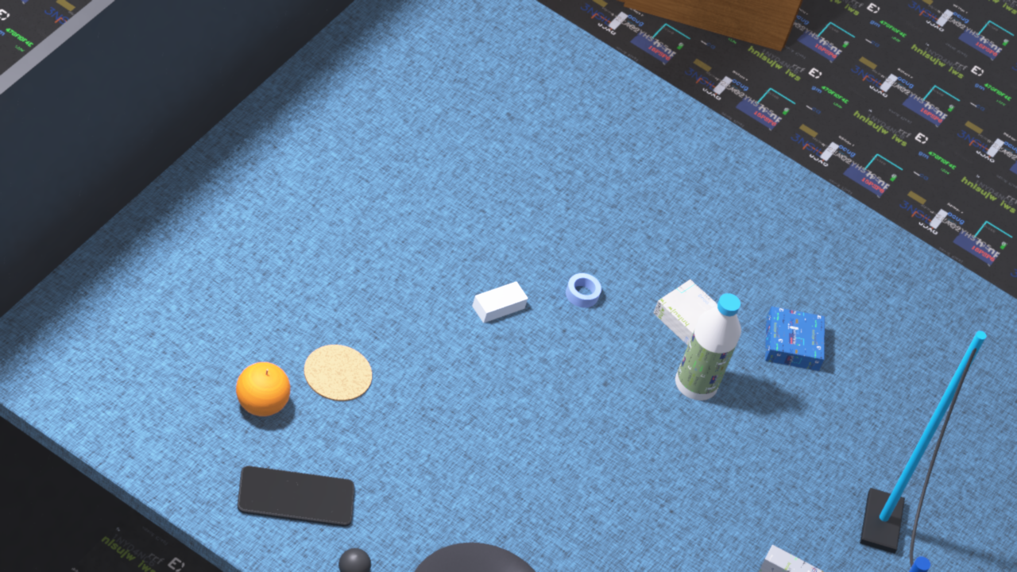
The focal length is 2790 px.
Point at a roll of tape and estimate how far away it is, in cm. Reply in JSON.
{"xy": [586, 283], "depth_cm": 403.7}
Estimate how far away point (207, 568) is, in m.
4.736
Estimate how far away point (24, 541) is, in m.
4.401
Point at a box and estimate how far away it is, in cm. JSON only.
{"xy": [683, 309], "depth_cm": 401.2}
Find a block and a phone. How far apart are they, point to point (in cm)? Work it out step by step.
Block: pixel (500, 302), depth ≈ 396.4 cm
Phone: pixel (295, 496), depth ≈ 370.9 cm
Gap across the image ≈ 37.2 cm
Depth gap = 396.4 - 370.9 = 25.5 cm
Straight-line distance = sqrt(gap across the image^2 + depth gap^2) = sqrt(37.2^2 + 25.5^2) = 45.1 cm
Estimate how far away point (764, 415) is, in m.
3.960
